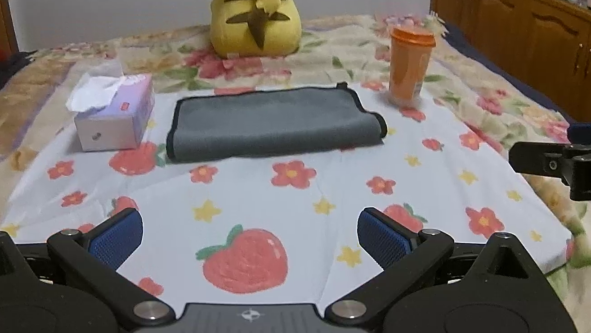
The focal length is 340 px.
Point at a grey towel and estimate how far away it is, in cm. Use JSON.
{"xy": [275, 123], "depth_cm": 48.4}
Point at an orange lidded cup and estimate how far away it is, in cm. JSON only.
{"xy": [410, 67], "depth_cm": 51.6}
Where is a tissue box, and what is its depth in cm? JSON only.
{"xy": [117, 115], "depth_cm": 43.4}
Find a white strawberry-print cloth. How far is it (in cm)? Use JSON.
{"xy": [293, 209], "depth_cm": 35.2}
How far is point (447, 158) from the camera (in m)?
0.420
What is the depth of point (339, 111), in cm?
51.5
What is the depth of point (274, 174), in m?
0.407
